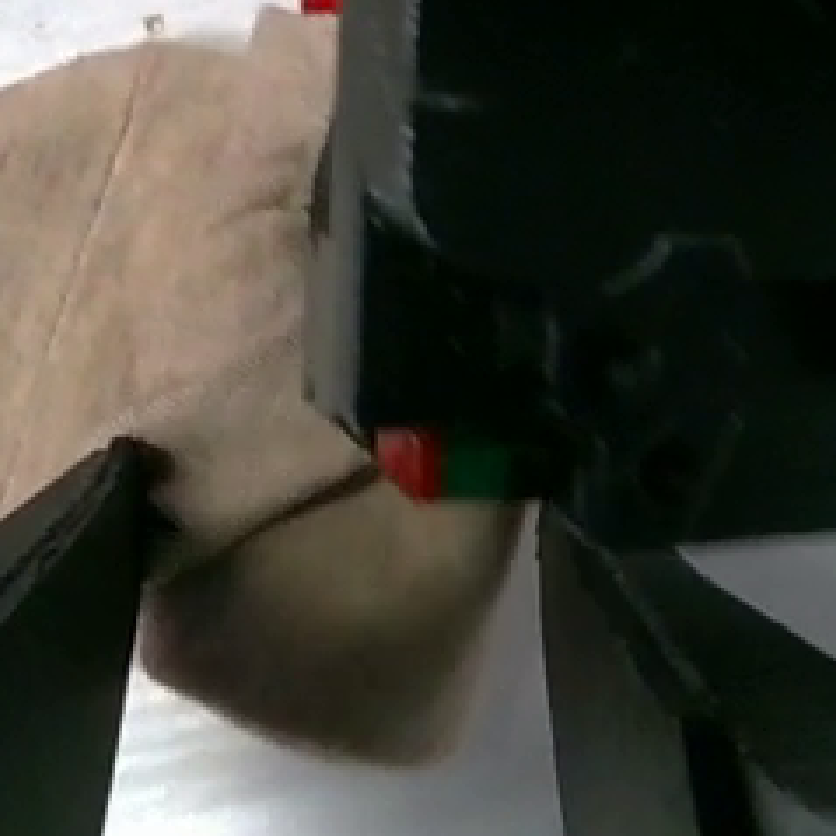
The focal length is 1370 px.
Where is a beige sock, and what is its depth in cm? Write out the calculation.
Pixel: (92, 281)
Edges: (34, 77), (287, 741)
Size in pixels = sqrt((287 - 34)^2 + (741 - 77)^2) = 711 px
True size: about 8.9 cm
Distance from the camera = focal length * true size / size in pixels = 1370 * 8.9 / 711 = 17.1 cm
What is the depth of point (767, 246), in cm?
6.4
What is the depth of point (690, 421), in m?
0.07
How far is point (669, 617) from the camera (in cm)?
9.6
